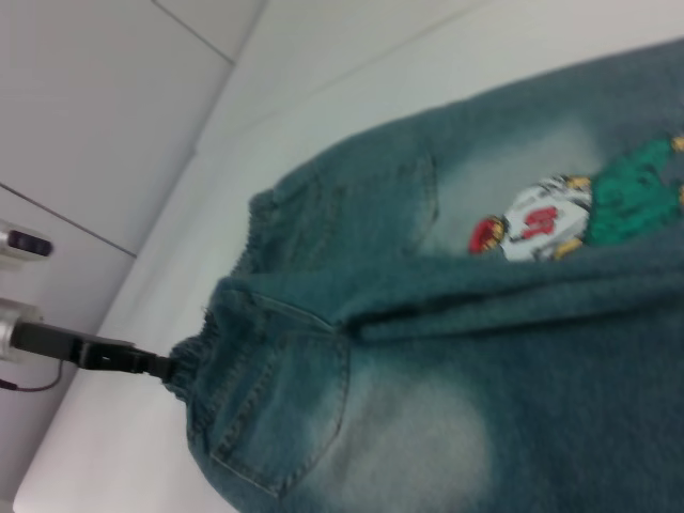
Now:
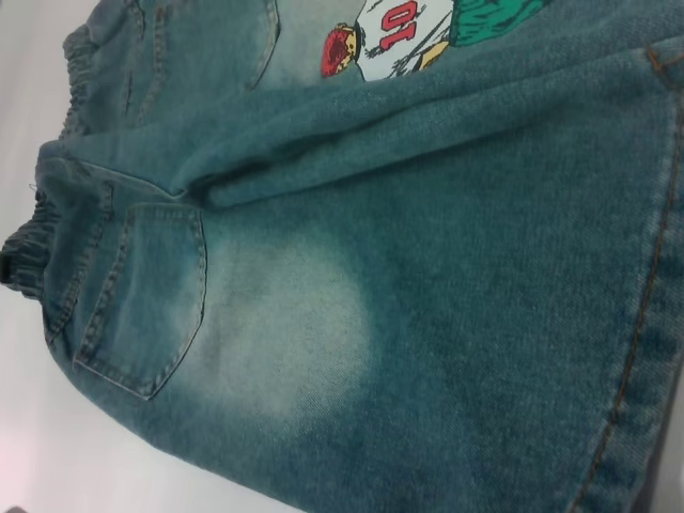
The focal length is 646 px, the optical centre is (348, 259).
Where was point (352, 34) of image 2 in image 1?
[499, 224]
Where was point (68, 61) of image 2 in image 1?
[251, 214]
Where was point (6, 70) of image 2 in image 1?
[186, 212]
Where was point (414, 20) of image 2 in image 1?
[552, 220]
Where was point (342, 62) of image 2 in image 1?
[488, 244]
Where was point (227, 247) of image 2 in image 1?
[370, 374]
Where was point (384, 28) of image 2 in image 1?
[526, 223]
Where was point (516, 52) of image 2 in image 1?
[638, 255]
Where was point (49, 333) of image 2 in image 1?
[192, 430]
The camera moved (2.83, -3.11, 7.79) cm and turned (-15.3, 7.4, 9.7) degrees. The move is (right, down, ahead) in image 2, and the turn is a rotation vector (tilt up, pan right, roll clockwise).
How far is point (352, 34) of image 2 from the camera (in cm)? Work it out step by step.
Same point in image 1: (499, 224)
Lens distortion: small
With the camera's turn undone = (499, 224) rotated by (15.3, -7.4, -9.7) degrees = (396, 28)
Parallax in x = 396 - 352 = 44 px
Pixels from centre = 396 - 348 = 48 px
Depth = (focal length * move right - pixels from centre * move ahead) / parallax = (646 * 2.83 - 48 * 7.79) / 44 = (1828.18 - 373.92) / 44 = 1454.26 / 44 = 33.1 cm
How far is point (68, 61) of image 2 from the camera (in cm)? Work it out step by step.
Same point in image 1: (251, 214)
Lens distortion: small
With the camera's turn undone = (251, 214) rotated by (15.3, -7.4, -9.7) degrees = (133, 56)
Parallax in x = 133 - 68 = 65 px
Pixels from centre = 133 - 348 = -215 px
Depth = (focal length * move right - pixels from centre * move ahead) / parallax = (646 * 2.83 - (-215) * 7.79) / 65 = (1828.18 - (-1674.85)) / 65 = 3503.03 / 65 = 53.9 cm
